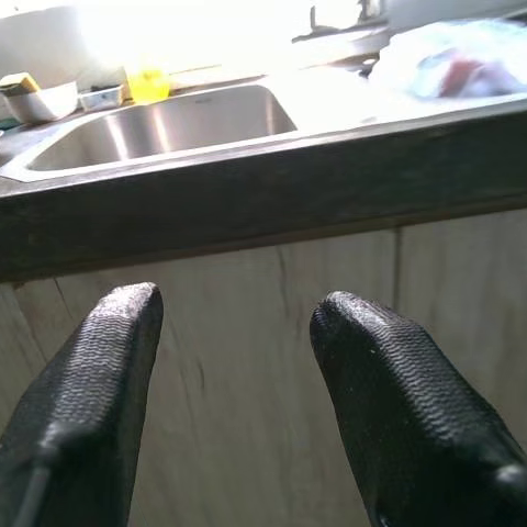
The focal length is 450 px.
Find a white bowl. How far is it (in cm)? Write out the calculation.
Location: (41, 102)
Endpoints: (11, 113), (77, 97)
Apparent span = sqrt((77 - 11)**2 + (113 - 97)**2) = 68 px
Physical span ~ 11.9 cm
Depth = focal length * physical span / apparent span = 450 * 11.9 / 68 = 78.8 cm
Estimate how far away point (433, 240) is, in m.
0.413
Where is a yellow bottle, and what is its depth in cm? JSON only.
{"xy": [146, 82], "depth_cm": 80.8}
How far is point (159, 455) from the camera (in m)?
0.573
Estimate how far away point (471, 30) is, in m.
0.491
